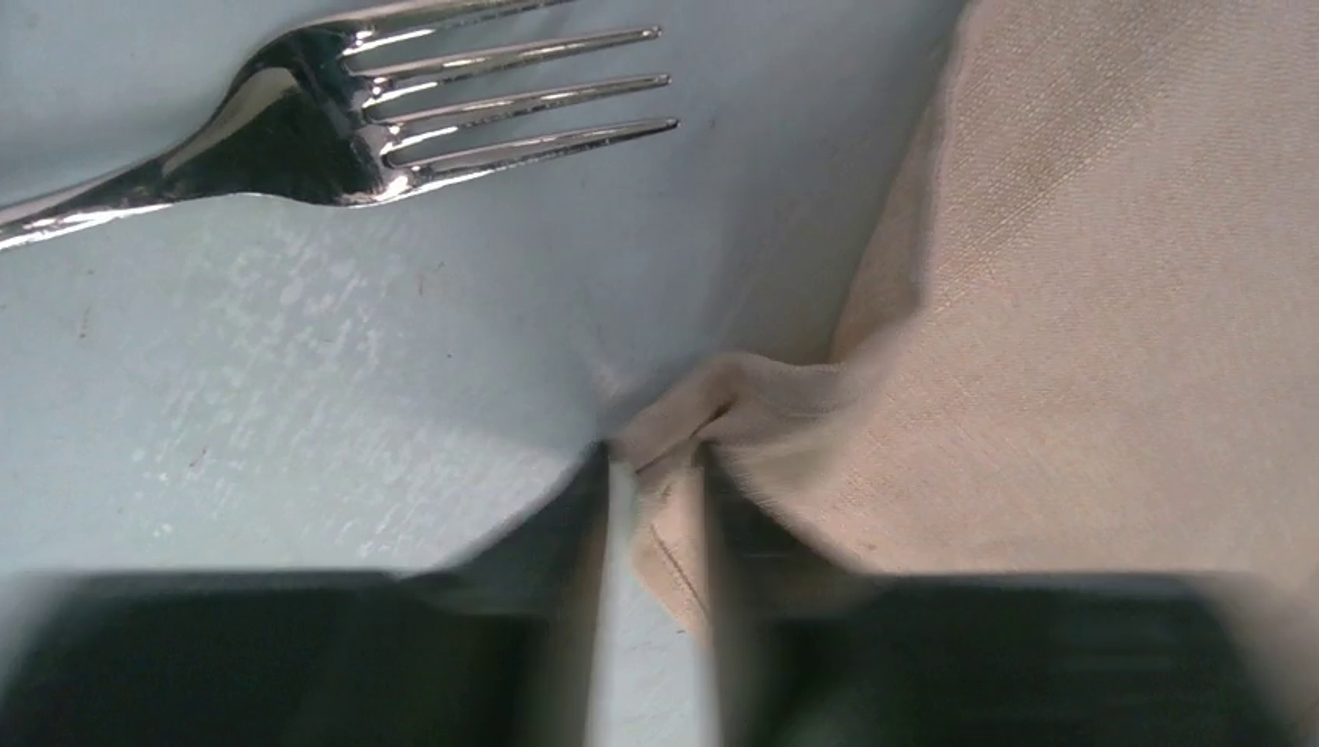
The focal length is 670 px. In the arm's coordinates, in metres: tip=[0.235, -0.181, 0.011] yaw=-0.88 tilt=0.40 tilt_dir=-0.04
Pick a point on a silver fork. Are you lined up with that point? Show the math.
Silver fork: pixel (299, 140)
Going straight down, the gripper lands at: (653, 450)
Error right in the image ≈ -0.054 m
Error up in the image ≈ 0.072 m
Image right, in the arm's axes = (cos(yaw), sin(yaw)) = (cos(-0.88), sin(-0.88)) = (0.637, -0.771)
Image up, in the arm's axes = (-sin(yaw), cos(yaw)) = (0.771, 0.637)
Move = error right · image right + error up · image up = -0.054 · (0.637, -0.771) + 0.072 · (0.771, 0.637) = (0.021, 0.087) m
Goal = tip + move = (0.235, -0.181) + (0.021, 0.087) = (0.256, -0.094) m
Distance to move = √(0.021² + 0.087²) = 0.089 m
Lined up (within 0.02 m)? 0.089 ≥ 0.02, so no
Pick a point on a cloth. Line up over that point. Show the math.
Cloth: pixel (1050, 419)
Going straight down, the gripper lands at: (653, 450)
Error right in the image ≈ 0.117 m
Error up in the image ≈ -0.016 m (as if seen from straight overhead; perspective puts the point's pixel above the landing spot)
Image right, in the arm's axes = (cos(yaw), sin(yaw)) = (cos(-0.88), sin(-0.88)) = (0.637, -0.771)
Image up, in the arm's axes = (-sin(yaw), cos(yaw)) = (0.771, 0.637)
Move = error right · image right + error up · image up = 0.117 · (0.637, -0.771) + (-0.016) · (0.771, 0.637) = (0.062, -0.100) m
Goal = tip + move = (0.235, -0.181) + (0.062, -0.100) = (0.297, -0.281) m
Distance to move = √(0.062² + (-0.100)²) = 0.118 m
Lined up already (within 0.02 m)? 0.118 ≥ 0.02, so no
